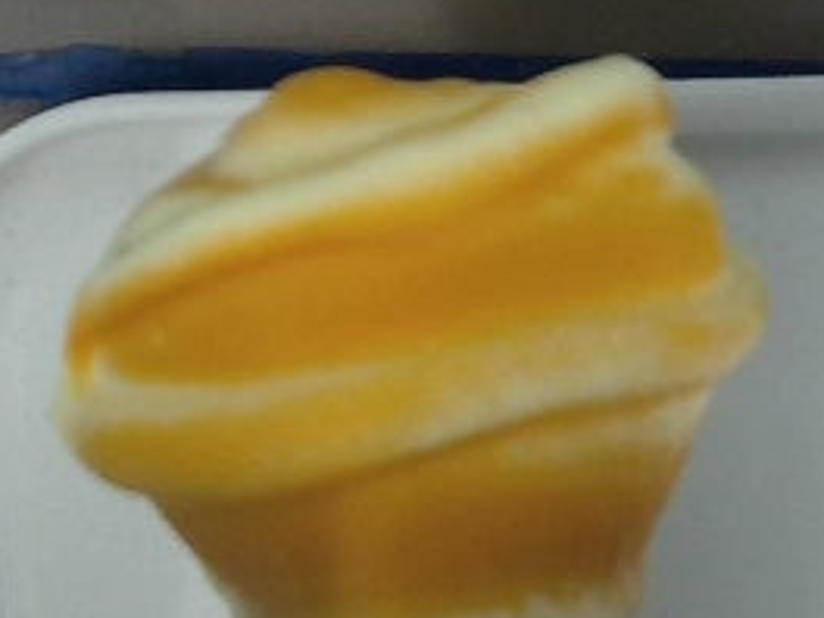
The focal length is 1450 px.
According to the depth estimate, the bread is 11.9cm from the camera.
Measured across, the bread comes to 5.6cm.
